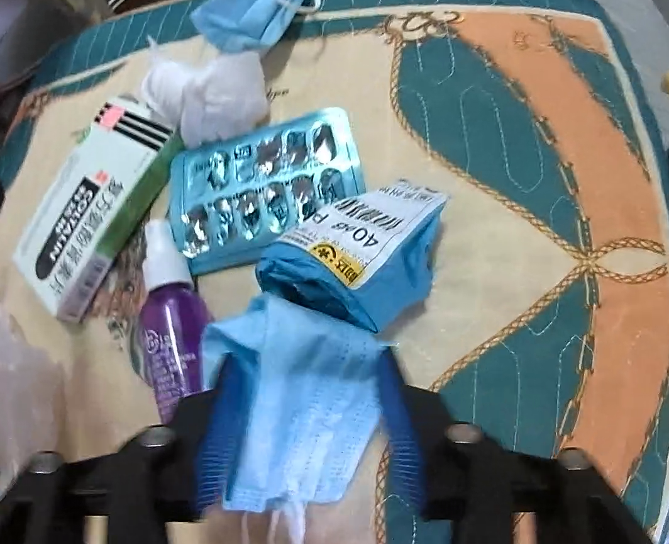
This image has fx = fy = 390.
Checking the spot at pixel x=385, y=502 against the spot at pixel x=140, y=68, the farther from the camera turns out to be the spot at pixel x=140, y=68.
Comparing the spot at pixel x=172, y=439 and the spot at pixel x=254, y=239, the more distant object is the spot at pixel x=254, y=239.
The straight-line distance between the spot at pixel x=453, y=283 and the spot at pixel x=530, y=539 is 12 centimeters.
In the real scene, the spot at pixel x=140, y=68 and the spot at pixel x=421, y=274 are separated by 24 centimeters, point to point.
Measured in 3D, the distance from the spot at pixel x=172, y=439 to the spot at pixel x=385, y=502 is 10 centimeters.
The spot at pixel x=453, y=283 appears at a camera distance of 16 centimeters.
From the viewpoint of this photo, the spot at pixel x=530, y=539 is 12 centimeters away.
